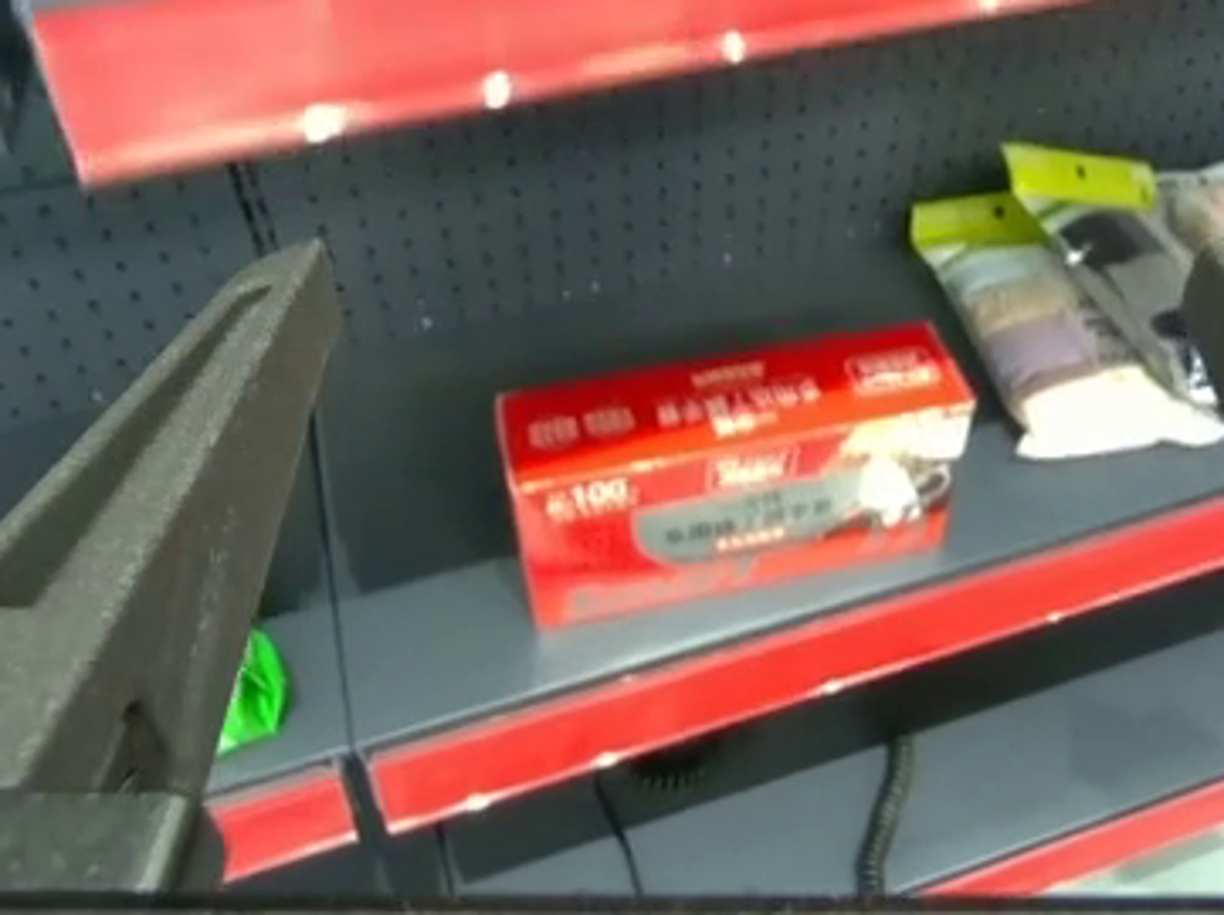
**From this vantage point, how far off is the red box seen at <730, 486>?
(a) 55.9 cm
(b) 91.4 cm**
(a) 55.9 cm

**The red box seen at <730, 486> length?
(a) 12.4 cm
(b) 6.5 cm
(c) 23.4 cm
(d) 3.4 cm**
(c) 23.4 cm

